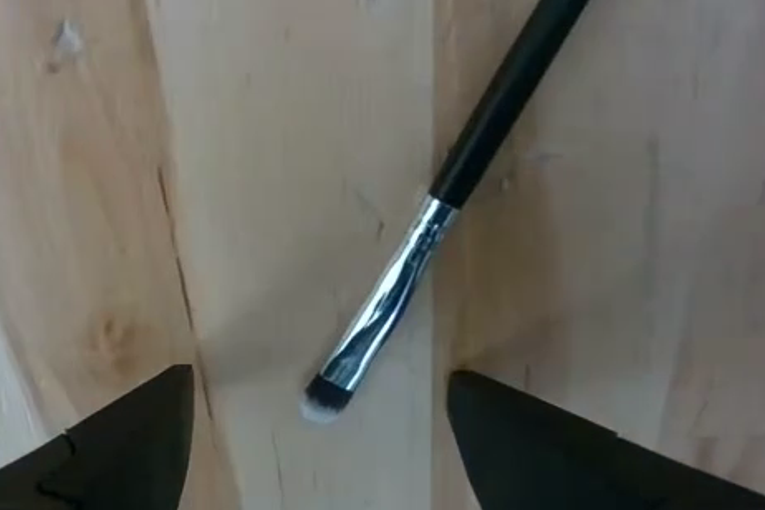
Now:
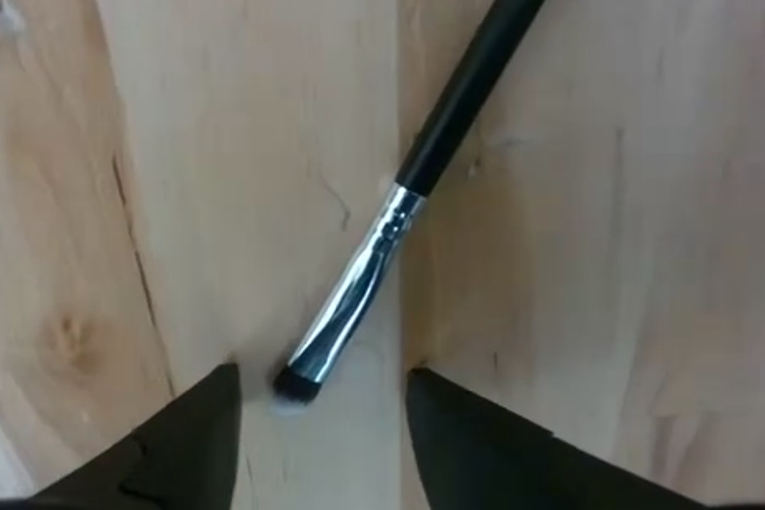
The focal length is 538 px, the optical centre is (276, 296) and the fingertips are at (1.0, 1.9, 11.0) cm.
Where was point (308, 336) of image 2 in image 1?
[339, 345]
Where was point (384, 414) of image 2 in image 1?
[417, 423]
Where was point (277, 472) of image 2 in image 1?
[307, 476]
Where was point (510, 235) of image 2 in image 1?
[543, 248]
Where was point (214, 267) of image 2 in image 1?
[252, 276]
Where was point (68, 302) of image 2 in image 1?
[111, 306]
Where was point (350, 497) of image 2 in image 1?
[379, 505]
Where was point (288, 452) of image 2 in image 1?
[320, 458]
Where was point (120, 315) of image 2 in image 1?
[159, 319]
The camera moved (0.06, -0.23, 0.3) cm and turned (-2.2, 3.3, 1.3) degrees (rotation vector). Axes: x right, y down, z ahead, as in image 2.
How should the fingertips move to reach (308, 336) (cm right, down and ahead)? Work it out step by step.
Match in image 1: (339, 345)
Lens distortion: small
Corrected for the turn = (339, 345) rotated by (2.2, -3.3, -1.3) degrees = (308, 323)
Shift in y = 323 − 336 = -13 px
Pixels from centre = 323 − 296 = 27 px
Depth = (focal length × move down − pixels from centre × move ahead) ÷ shift = (538 × (-0.23) − 27 × 0.3) ÷ (-13) = (-123.74 − 8.1) ÷ (-13) = -131.84 ÷ (-13) = 10.1 cm
Right of the camera = (x − centre x) × depth ÷ focal length = (308 − 276) × 10.1 ÷ 538 = 0.6 cm
Down from the camera = (y − centre y) × depth ÷ focal length = (336 − 296) × 10.1 ÷ 538 = 0.8 cm
Offset = (right, down, depth) − fingertips = (0.6, 0.8, 10.1) − (1.0, 1.9, 11.0) = (-0.4, -1.1, -0.9) cm
If I closed now, would that point be between the fingertips? maybe
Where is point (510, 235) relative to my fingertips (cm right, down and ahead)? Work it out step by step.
Match in image 1: (543, 248)
Lens distortion: small
Corrected for the turn = (543, 248) rotated by (2.2, -3.3, -1.3) degrees = (505, 223)
Shift in y = 223 − 235 = -12 px
Pixels from centre = 223 − 296 = -73 px
Depth = (focal length × move down − pixels from centre × move ahead) ÷ shift = (538 × (-0.23) − (-73) × 0.3) ÷ (-12) = (-123.74 − (-21.9)) ÷ (-12) = -101.84 ÷ (-12) = 8.5 cm
Right of the camera = (x − centre x) × depth ÷ focal length = (510 − 276) × 8.5 ÷ 538 = 3.7 cm
Down from the camera = (y − centre y) × depth ÷ focal length = (235 − 296) × 8.5 ÷ 538 = -1.0 cm
Offset = (right, down, depth) − fingertips = (3.7, -1.0, 8.5) − (1.0, 1.9, 11.0) = (2.7, -2.9, -2.5) cm
If I closed now, would that point be between the fingertips? no
